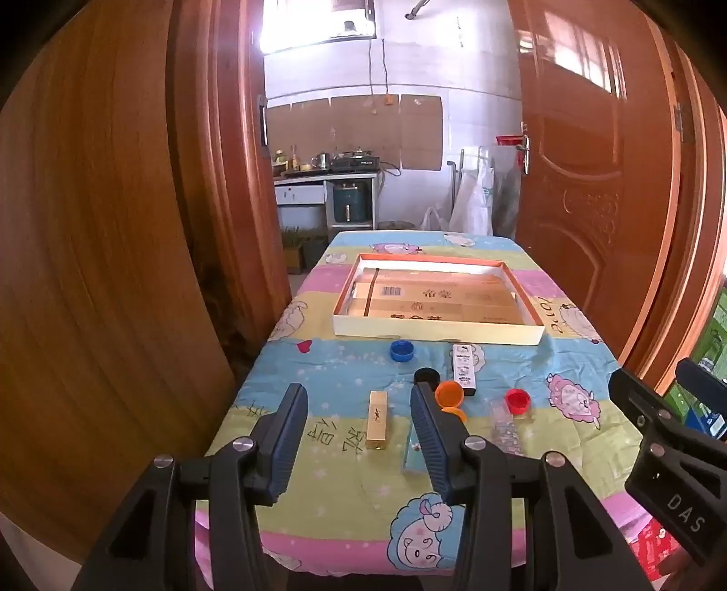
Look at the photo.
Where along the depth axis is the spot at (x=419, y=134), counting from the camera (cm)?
Approx. 185cm

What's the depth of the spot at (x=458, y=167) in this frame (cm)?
Approx. 193cm

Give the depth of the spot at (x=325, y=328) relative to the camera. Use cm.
Approx. 40cm

